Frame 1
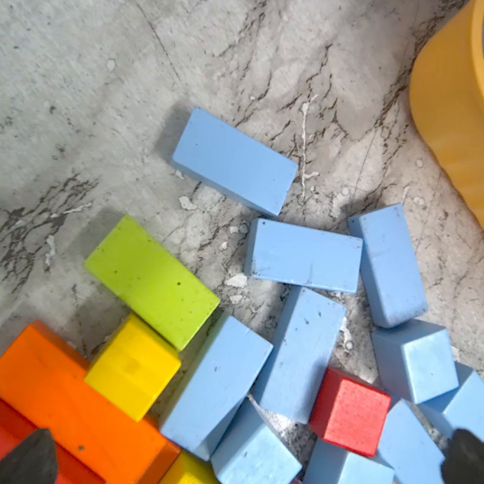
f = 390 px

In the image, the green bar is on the left.
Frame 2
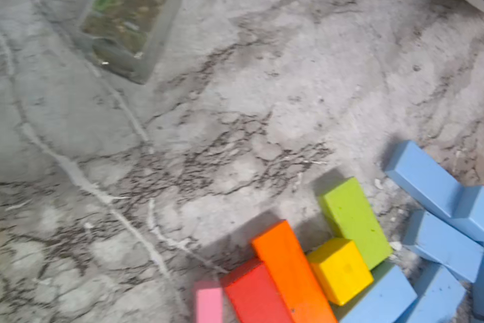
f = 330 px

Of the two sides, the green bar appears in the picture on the right.
